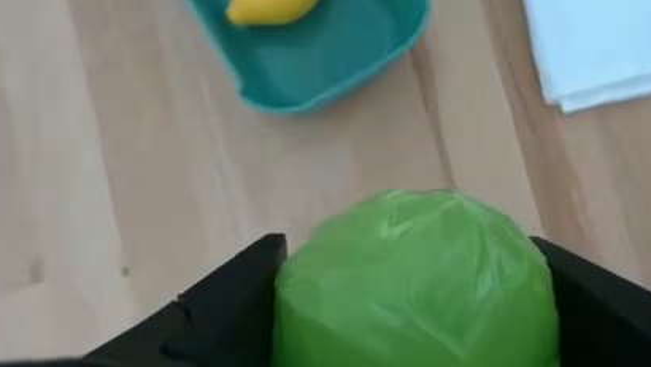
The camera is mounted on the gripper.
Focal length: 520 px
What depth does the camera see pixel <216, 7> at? 293 mm
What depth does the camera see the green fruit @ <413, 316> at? 69 mm
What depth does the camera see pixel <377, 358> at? 69 mm
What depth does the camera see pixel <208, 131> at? 299 mm
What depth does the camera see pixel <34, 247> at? 303 mm
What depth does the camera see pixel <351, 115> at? 293 mm
